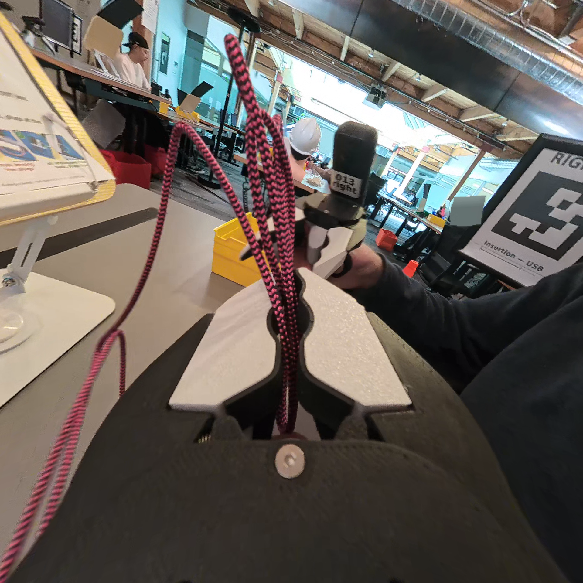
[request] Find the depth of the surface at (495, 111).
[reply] Somewhere near 11.6 ft.
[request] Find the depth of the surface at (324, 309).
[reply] Somewhere near 0.3 ft.
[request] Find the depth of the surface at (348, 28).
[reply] Somewhere near 10.6 ft.
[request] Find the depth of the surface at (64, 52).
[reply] Somewhere near 8.0 ft.
